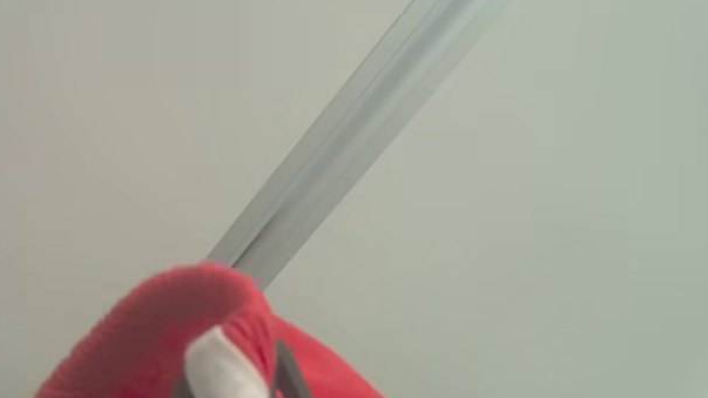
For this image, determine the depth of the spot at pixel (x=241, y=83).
About 444 mm.
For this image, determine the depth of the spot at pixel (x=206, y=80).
About 426 mm.
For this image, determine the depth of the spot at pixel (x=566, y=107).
About 572 mm.
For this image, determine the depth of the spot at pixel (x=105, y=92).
About 387 mm.
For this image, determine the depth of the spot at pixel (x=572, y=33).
About 540 mm.
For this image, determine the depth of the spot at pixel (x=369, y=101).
About 491 mm.
